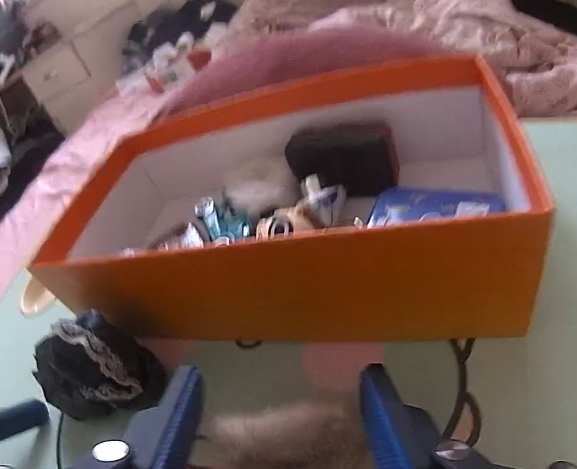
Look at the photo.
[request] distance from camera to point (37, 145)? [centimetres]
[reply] around 153.3 centimetres
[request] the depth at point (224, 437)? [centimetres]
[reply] around 10.7 centimetres
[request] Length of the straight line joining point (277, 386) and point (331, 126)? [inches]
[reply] around 5.6 inches
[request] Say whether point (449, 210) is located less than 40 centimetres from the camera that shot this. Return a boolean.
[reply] true
